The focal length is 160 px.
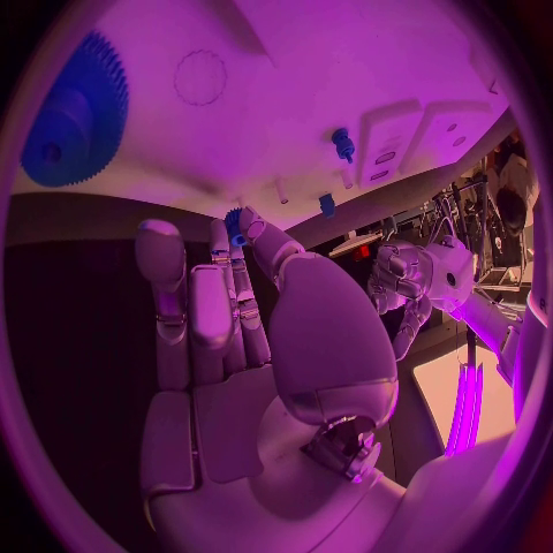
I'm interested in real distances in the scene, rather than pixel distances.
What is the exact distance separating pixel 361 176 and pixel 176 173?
0.618ft

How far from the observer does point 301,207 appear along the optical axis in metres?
0.22

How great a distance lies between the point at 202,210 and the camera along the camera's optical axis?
142 mm

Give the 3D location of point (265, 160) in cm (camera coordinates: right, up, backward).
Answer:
(-0.5, 7.2, -10.9)

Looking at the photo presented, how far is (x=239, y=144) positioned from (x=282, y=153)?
0.04 m

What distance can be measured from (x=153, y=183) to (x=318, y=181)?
159 mm

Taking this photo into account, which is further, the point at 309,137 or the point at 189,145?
the point at 309,137

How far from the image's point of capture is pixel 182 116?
5.4 centimetres

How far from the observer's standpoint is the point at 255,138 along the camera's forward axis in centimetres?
8.6

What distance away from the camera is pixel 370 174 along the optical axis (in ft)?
0.49

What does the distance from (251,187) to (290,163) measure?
0.04 meters

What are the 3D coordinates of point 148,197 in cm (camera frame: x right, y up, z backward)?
(-9.4, 4.8, -9.0)

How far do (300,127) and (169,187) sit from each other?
9.9 centimetres

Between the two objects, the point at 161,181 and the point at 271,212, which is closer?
the point at 161,181

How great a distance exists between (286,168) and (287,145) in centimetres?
2.6

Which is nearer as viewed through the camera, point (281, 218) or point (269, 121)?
point (269, 121)

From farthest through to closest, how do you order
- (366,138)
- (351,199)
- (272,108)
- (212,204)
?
(351,199)
(212,204)
(366,138)
(272,108)

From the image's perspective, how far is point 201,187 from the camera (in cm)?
11.0

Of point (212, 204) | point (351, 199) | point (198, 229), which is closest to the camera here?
point (212, 204)

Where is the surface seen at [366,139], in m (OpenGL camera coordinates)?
(0.078, 0.090, -0.095)

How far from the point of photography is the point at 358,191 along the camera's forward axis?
0.680 feet

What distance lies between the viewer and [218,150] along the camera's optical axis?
8.4 cm

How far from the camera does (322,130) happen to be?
9.1 centimetres
